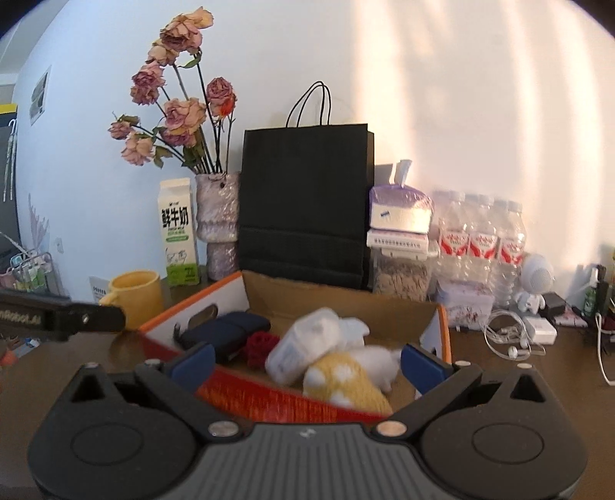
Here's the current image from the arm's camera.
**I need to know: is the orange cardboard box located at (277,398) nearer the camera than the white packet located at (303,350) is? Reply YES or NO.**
YES

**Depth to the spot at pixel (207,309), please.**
~40.2 cm

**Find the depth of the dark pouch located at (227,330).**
~35.7 cm

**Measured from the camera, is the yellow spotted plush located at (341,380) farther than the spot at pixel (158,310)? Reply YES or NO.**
NO

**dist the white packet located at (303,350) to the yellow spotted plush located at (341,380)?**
~4.9 cm

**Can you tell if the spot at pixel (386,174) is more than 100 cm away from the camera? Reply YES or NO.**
NO

